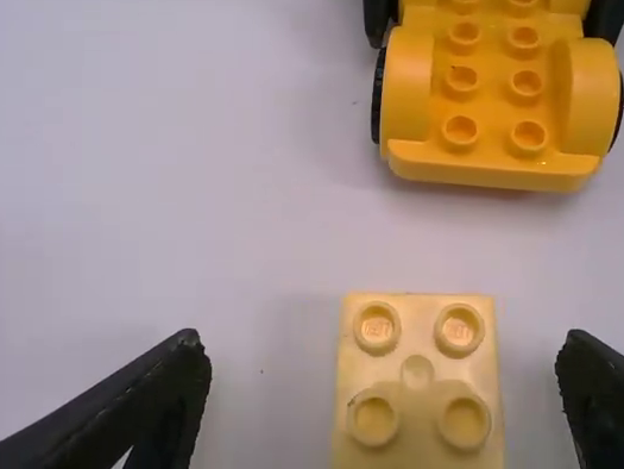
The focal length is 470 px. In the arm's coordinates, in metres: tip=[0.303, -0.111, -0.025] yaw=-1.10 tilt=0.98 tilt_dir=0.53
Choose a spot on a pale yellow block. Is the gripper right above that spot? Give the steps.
Pale yellow block: pixel (417, 386)
Where the gripper would land: (379, 356)
Gap right in the picture ~ 0.007 m
Gap up in the picture ~ -0.006 m
Picture right, in the arm's axes = (cos(yaw), sin(yaw)) = (cos(-1.10), sin(-1.10)) = (0.454, -0.891)
Picture up, in the arm's axes = (-sin(yaw), cos(yaw)) = (0.891, 0.454)
Move = gap right * picture right + gap up * picture up = 0.007 * (0.454, -0.891) + (-0.006) * (0.891, 0.454) = (-0.002, -0.009) m
Target = tip + move = (0.303, -0.111) + (-0.002, -0.009) = (0.301, -0.120) m
Distance to move = sqrt((-0.002)**2 + (-0.009)**2) = 0.009 m
Lined up (within 0.02 m)? 0.009 < 0.02, so yes
